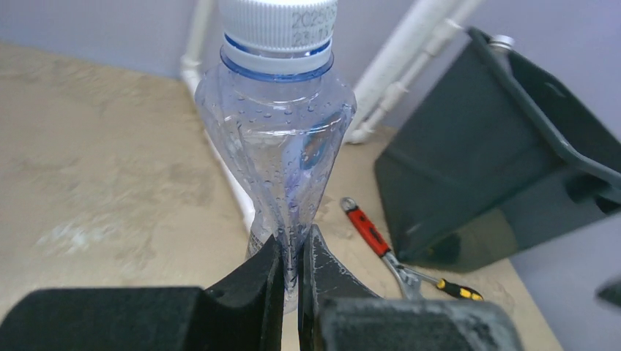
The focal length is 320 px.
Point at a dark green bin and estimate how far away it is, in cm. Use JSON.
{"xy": [499, 162], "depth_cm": 42.5}
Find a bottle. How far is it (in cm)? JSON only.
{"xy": [501, 42], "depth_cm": 52.9}
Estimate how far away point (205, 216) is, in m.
0.478
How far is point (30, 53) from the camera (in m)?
0.509
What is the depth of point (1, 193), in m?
0.374
